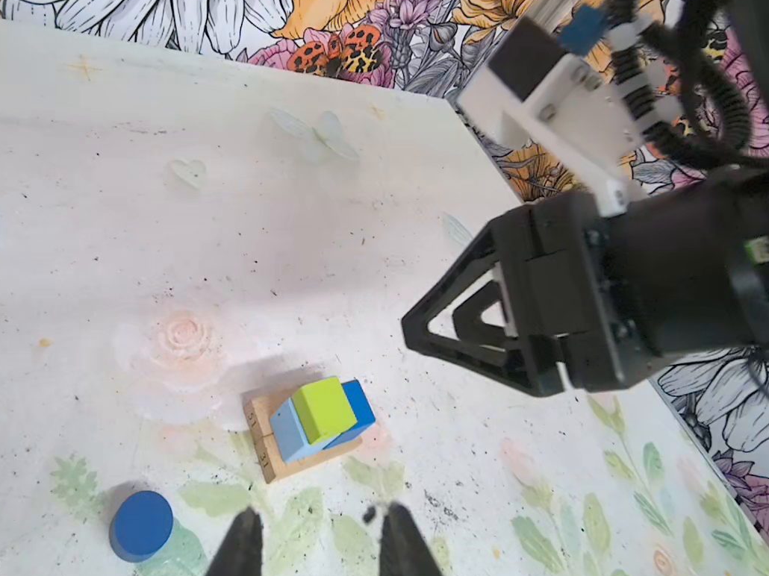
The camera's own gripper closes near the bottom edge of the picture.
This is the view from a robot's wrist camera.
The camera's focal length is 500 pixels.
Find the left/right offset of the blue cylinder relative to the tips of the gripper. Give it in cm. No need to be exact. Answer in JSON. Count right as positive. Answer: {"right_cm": -9}
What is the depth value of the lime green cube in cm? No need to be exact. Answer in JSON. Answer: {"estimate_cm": 30}
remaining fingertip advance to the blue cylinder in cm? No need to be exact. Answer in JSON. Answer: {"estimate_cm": 12}
